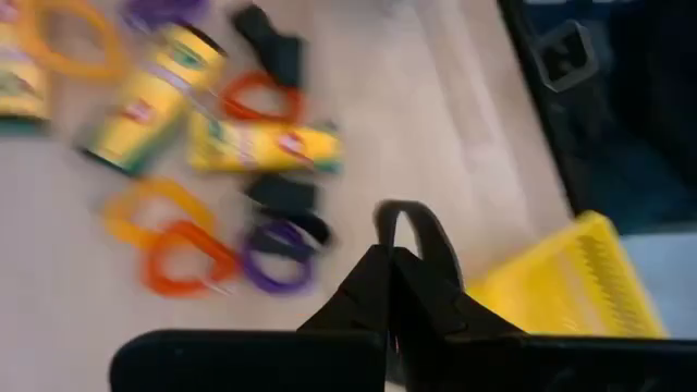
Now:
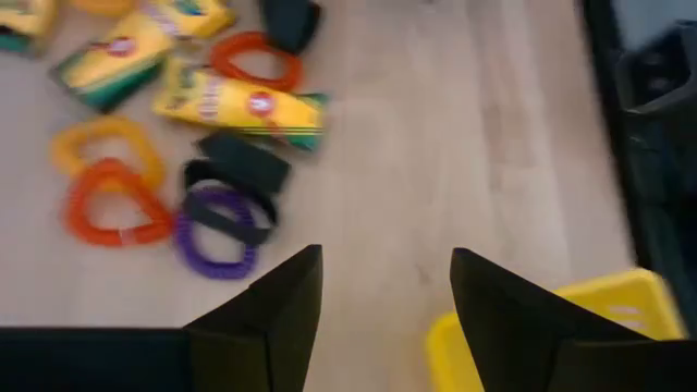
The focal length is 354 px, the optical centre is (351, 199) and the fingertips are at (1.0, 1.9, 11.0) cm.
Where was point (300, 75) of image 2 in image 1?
[303, 105]
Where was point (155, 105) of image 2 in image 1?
[189, 161]
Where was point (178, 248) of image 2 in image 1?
[251, 280]
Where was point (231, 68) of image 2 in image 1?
[242, 110]
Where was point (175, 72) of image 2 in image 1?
[202, 127]
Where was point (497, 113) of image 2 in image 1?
[457, 104]
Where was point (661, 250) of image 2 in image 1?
[582, 188]
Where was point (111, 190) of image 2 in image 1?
[179, 246]
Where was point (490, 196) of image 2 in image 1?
[468, 175]
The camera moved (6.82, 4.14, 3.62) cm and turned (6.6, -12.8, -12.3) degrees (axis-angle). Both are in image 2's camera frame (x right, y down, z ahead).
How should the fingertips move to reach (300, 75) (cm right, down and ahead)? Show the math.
Same point in image 1: (303, 105)
Lens distortion: small
Corrected for the turn = (303, 105) rotated by (-6.6, 12.8, 12.3) degrees = (398, 148)
Disparity in x = 398 - 300 = 98 px
Pixels from centre = 398 - 351 = 47 px
Depth = (focal length × move right - pixels from centre × move ahead) / disparity = (354 × 6.82 - 47 × 3.62) / 98 = (2414.28 - 170.14) / 98 = 2244.14 / 98 = 22.9 cm
Right of the camera = (x - centre x) × depth / focal length = (300 - 351) × 22.9 / 354 = -3.3 cm
Down from the camera = (y - centre y) × depth / focal length = (75 - 199) × 22.9 / 354 = -8.0 cm
Offset = (right, down, depth) - fingertips = (-3.3, -8.0, 22.9) - (1.0, 1.9, 11.0) = (-4.3, -9.9, 11.9) cm
Between the fingers? no
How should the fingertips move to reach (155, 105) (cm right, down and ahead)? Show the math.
Same point in image 1: (189, 161)
Lens distortion: small
Corrected for the turn = (189, 161) rotated by (-6.6, 12.8, 12.3) degrees = (284, 180)
Disparity in x = 284 - 155 = 129 px
Pixels from centre = 284 - 351 = -67 px
Depth = (focal length × move right - pixels from centre × move ahead) / disparity = (354 × 6.82 - (-67) × 3.62) / 129 = (2414.28 - (-242.54)) / 129 = 2656.82 / 129 = 20.6 cm
Right of the camera ≈ -11.6 cm
Down from the camera ≈ -5.5 cm
Offset = (right, down, depth) - fingertips = (-11.6, -5.5, 20.6) - (1.0, 1.9, 11.0) = (-12.6, -7.4, 9.6) cm
Between the fingers? no
